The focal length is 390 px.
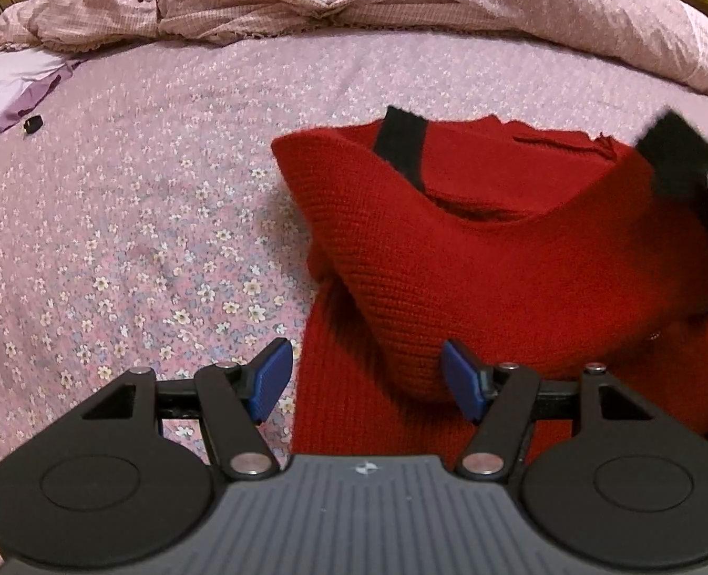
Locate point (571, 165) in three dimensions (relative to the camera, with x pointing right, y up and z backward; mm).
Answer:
(196, 107, -304)

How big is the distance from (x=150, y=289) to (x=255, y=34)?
1.640ft

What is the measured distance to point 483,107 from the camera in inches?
15.46

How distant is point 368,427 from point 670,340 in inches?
7.84

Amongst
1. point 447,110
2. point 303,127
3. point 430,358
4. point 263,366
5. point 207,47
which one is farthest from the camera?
point 207,47

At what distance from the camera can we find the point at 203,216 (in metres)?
0.266

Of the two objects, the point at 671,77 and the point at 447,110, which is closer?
the point at 447,110

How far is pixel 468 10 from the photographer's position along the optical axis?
0.522 metres

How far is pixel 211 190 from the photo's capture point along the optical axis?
0.933 ft

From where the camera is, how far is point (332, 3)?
0.493 meters

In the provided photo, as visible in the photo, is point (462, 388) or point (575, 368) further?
point (575, 368)

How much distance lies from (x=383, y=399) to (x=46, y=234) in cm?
29.5

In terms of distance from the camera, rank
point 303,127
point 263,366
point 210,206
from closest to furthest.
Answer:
point 263,366 → point 210,206 → point 303,127

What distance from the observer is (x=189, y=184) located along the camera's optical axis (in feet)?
0.945

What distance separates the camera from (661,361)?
18.5 cm

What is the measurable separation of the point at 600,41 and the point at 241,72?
25.44 inches

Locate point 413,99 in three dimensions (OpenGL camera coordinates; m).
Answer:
(0.066, 0.207, -0.396)

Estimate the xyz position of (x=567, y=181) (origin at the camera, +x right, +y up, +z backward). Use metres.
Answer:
(0.181, 0.088, -0.290)

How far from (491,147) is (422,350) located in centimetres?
22.2

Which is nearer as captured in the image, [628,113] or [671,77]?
[628,113]

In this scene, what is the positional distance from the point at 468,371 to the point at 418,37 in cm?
60.4

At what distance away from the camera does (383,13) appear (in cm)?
53.1

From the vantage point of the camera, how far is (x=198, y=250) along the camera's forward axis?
0.245 metres
